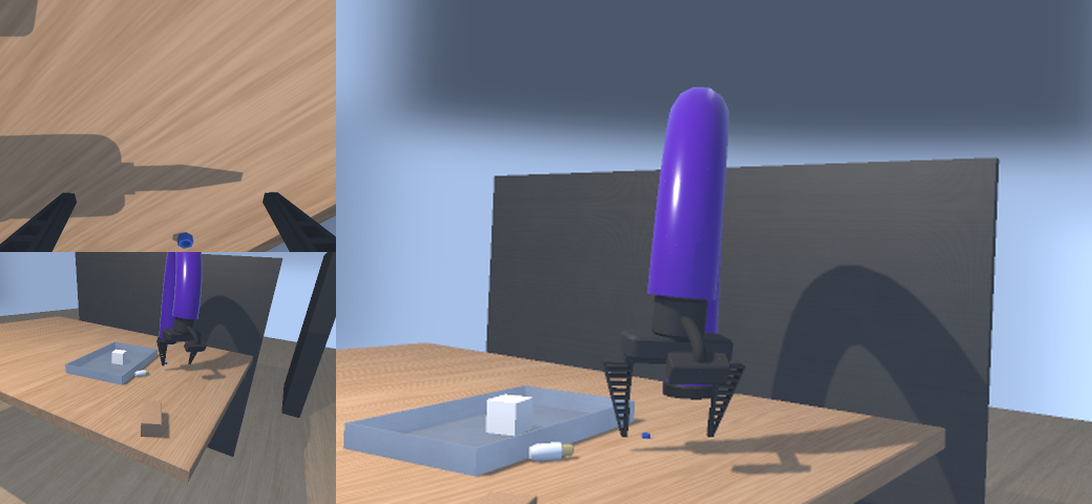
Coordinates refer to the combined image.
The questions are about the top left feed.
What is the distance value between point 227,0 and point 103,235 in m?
0.151

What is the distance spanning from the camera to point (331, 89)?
10.2 cm

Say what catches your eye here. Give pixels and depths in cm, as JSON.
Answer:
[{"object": "nut", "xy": [185, 238], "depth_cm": 14.2}]

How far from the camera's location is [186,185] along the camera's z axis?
4.94 inches

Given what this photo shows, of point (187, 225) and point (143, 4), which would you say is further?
point (187, 225)

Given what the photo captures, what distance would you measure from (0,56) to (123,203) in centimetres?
9.8

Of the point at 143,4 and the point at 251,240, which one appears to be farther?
the point at 251,240

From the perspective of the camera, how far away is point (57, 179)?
0.119 metres

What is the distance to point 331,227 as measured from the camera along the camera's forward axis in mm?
141

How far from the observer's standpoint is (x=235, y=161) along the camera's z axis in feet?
0.390

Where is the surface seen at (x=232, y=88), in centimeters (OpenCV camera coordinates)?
(2.8, -1.7, 9.9)

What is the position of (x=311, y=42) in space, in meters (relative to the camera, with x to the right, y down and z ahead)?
(0.058, -0.033, 0.092)

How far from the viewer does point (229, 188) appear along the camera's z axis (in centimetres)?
12.8

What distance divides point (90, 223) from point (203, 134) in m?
0.096

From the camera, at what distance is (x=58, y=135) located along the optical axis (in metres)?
0.106

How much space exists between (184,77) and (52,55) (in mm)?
56

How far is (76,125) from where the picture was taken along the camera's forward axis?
0.104 m
